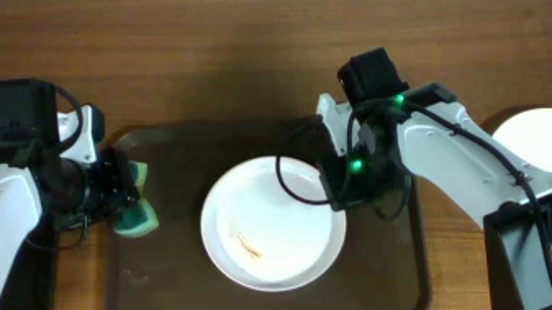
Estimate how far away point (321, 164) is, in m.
0.875
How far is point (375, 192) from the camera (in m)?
0.882
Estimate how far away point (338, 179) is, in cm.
87.1
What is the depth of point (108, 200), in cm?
80.9
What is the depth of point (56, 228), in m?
0.831
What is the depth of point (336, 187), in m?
0.867
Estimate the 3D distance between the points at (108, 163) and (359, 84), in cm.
28.4
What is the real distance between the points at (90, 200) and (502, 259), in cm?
44.2
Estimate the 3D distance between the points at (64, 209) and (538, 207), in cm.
47.1
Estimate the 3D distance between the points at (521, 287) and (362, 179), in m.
0.342
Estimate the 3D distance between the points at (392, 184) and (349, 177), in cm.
5.8
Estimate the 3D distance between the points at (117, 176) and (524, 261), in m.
0.453
